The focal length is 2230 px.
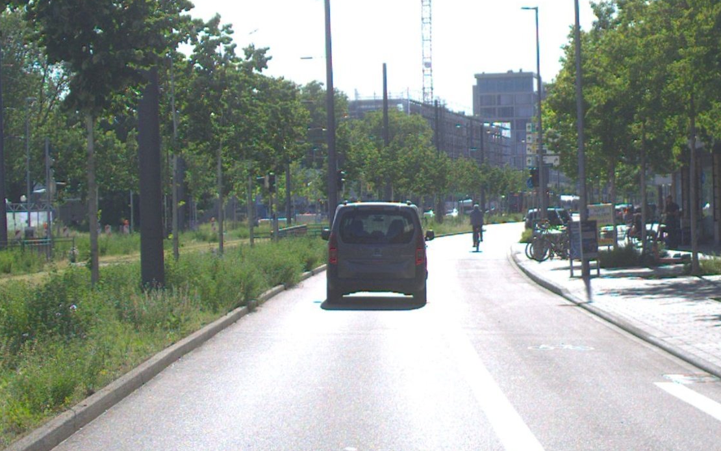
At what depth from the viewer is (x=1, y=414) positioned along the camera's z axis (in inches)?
577

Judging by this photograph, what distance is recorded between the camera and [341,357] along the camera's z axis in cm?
2396

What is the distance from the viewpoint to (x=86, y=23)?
87.2ft

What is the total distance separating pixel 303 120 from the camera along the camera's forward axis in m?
57.4

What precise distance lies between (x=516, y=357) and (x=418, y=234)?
14497mm

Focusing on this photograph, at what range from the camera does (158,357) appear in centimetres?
2183

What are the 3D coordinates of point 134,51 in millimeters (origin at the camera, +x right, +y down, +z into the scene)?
(-2677, -2057, 26484)

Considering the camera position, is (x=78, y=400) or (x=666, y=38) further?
(x=666, y=38)

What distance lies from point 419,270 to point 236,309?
6744mm

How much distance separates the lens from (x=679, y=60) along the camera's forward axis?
4568 cm

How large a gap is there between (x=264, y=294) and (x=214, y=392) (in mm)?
16789

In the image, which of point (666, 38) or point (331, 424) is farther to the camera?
point (666, 38)

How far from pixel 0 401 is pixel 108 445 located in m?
1.88

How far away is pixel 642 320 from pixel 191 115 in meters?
9.87

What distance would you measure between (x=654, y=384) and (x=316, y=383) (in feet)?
10.4

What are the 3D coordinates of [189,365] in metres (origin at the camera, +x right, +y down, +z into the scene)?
(-1.71, 1.39, 22.36)

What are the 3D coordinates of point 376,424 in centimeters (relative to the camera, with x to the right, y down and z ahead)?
(12, 145, 1636)

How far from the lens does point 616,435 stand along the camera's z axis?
15.7m

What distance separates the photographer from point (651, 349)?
2580 centimetres

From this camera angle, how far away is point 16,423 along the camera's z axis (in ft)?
48.7
